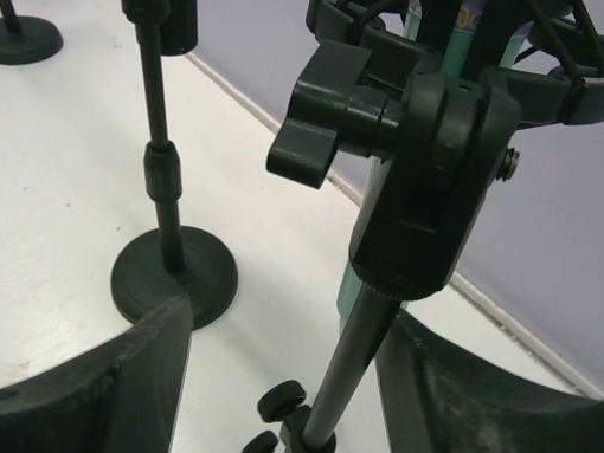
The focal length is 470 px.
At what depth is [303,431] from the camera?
0.17 m

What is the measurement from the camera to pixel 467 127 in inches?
2.72

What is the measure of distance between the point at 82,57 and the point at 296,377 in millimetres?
534

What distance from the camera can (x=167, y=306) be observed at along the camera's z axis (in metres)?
0.14

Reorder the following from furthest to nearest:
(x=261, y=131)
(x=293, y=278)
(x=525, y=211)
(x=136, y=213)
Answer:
(x=261, y=131) → (x=136, y=213) → (x=293, y=278) → (x=525, y=211)

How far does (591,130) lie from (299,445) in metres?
0.29

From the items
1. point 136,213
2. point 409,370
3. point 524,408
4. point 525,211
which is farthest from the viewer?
point 136,213

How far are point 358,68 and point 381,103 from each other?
0.034 ft

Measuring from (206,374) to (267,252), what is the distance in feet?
0.44

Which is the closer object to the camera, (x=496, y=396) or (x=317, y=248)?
(x=496, y=396)

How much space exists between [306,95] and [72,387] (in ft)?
0.20

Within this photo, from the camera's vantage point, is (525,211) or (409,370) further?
(525,211)

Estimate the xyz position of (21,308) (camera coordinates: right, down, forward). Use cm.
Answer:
(-23.2, 6.7, 37.7)

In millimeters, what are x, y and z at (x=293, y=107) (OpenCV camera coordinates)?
(-1, -19, 74)

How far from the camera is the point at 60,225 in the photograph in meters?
0.44

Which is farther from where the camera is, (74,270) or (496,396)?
(74,270)

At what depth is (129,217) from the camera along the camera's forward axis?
18.04 inches

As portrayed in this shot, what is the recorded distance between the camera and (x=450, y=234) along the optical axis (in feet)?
0.25

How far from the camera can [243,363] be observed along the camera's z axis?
0.37 meters

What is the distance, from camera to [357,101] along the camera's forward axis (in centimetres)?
7.3

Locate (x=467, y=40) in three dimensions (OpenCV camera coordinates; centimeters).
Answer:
(4.2, -4.8, 12.1)

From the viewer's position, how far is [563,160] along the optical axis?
348mm

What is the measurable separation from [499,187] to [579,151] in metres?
0.07
